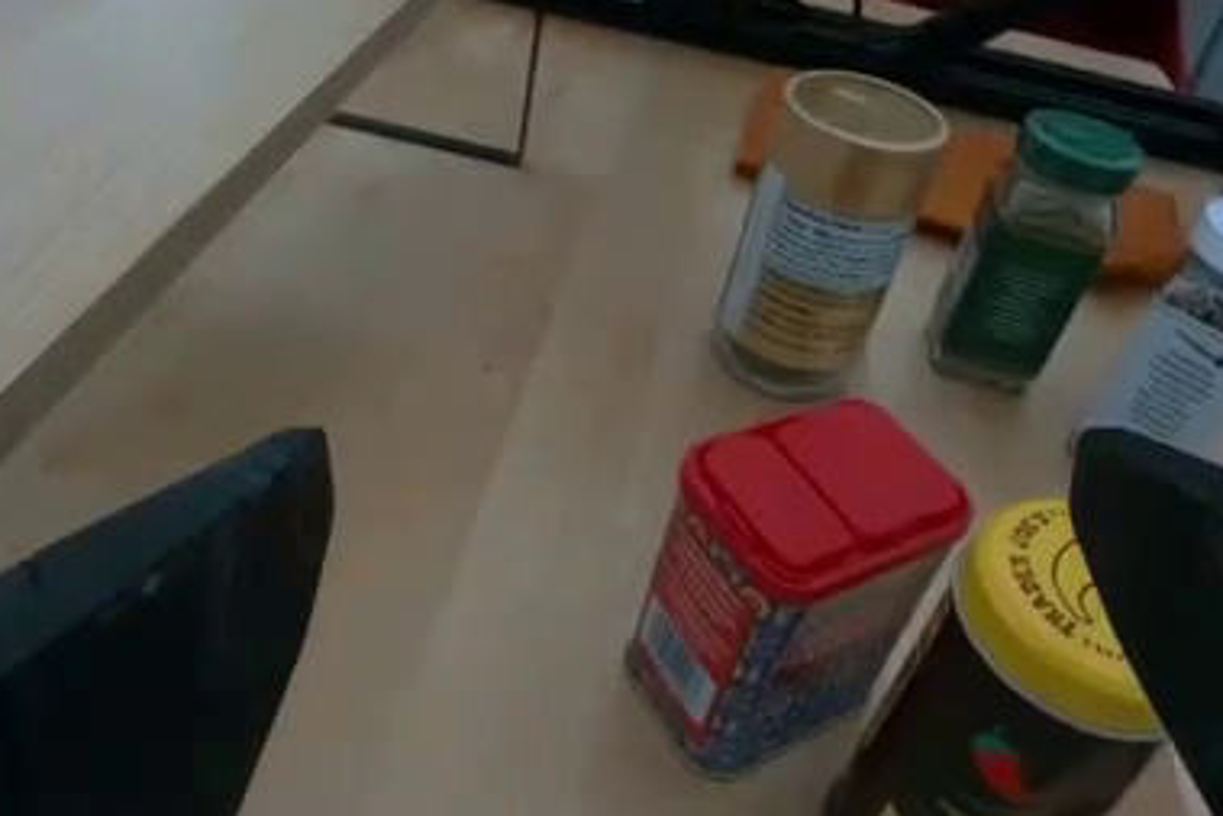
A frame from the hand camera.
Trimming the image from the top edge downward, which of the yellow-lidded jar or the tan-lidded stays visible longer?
the yellow-lidded jar
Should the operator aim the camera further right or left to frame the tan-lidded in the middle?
right
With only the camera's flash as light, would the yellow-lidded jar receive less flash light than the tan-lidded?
no
